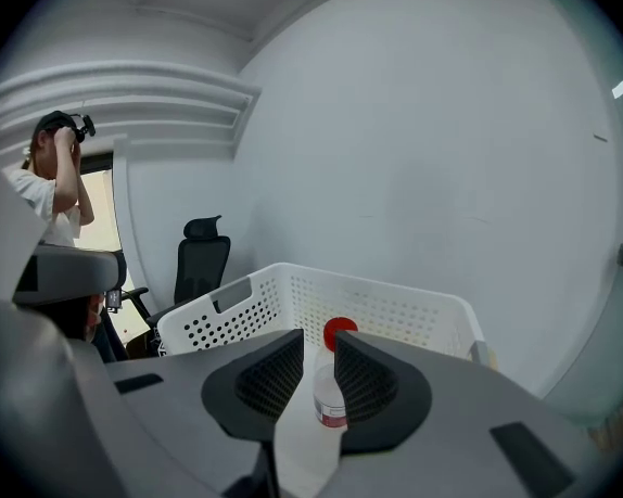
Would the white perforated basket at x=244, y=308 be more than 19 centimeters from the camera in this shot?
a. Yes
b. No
a
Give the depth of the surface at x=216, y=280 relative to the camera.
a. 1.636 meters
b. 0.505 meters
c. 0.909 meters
c
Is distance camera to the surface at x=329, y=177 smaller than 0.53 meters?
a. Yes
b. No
b
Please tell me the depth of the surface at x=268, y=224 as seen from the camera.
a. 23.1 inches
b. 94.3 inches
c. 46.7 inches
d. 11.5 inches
c
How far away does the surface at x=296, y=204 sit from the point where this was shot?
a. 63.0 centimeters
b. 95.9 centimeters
b
